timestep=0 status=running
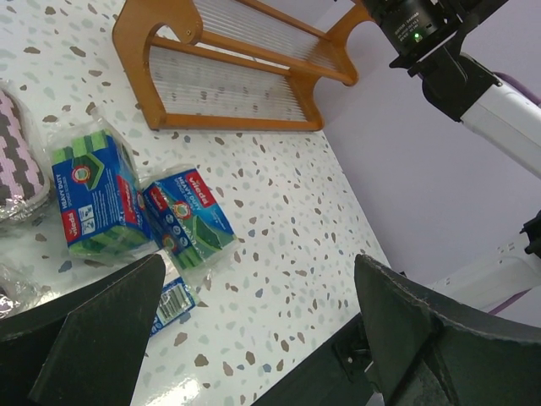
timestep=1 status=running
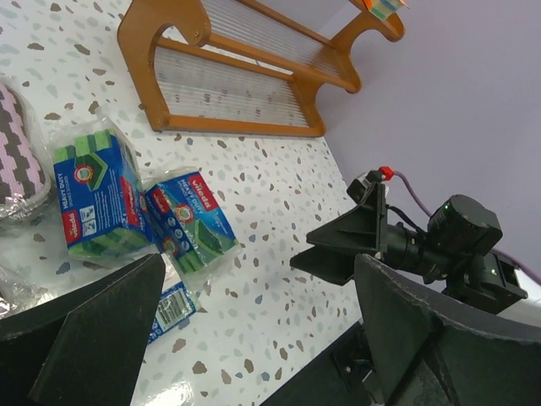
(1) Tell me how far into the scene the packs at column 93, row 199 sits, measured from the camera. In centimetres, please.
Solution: 31.6
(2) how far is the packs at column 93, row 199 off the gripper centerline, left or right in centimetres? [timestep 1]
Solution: 16.7 left
